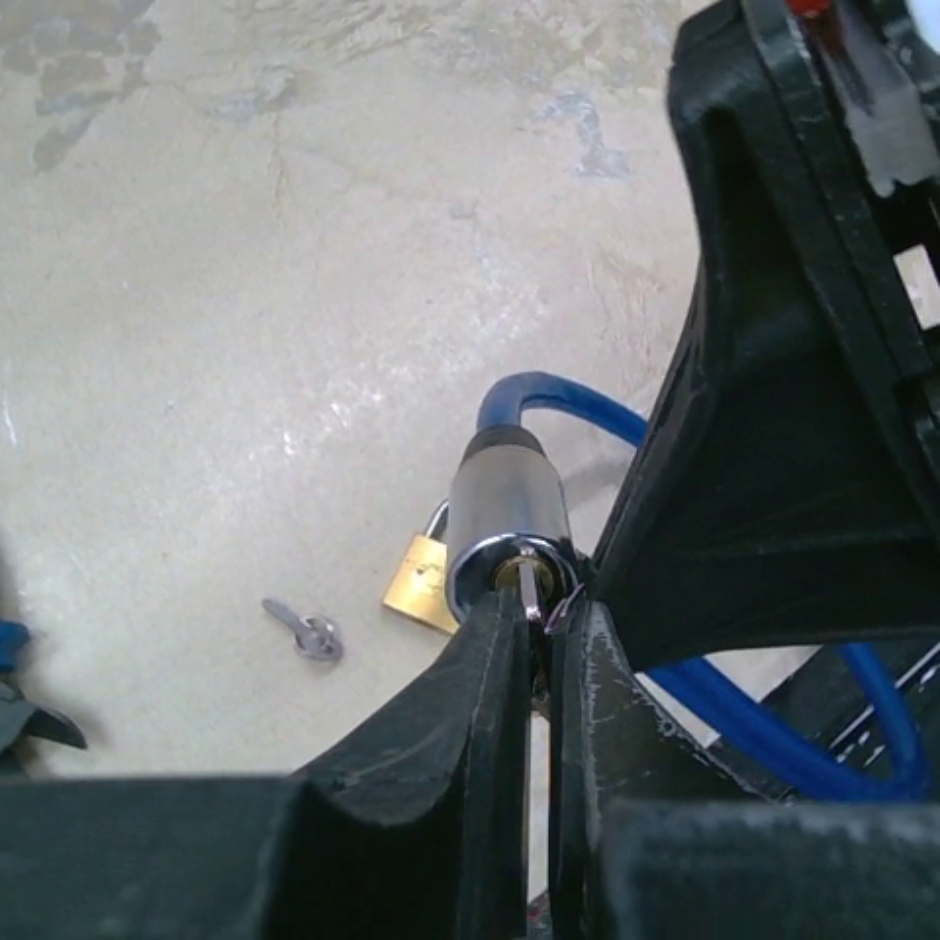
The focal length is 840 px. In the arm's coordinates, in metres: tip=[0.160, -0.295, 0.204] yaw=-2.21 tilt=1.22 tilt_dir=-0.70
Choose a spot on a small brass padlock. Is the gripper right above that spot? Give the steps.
Small brass padlock: at (418, 598)
Spot straight below the gripper: (478, 720)
Error right in the image ≈ -0.026 m
Error up in the image ≈ 0.043 m
Image right, in the arm's axes = (cos(yaw), sin(yaw)) = (cos(-2.21), sin(-2.21)) = (-0.597, -0.803)
Image up, in the arm's axes = (-sin(yaw), cos(yaw)) = (0.803, -0.597)
Move = error right · image right + error up · image up = -0.026 · (-0.597, -0.803) + 0.043 · (0.803, -0.597) = (0.050, -0.005) m
New position = tip + move = (0.160, -0.295) + (0.050, -0.005) = (0.210, -0.300) m
Length of the move = √(0.050² + (-0.005)²) = 0.050 m
Lined up (within 0.02 m)? 0.050 ≥ 0.02, so no
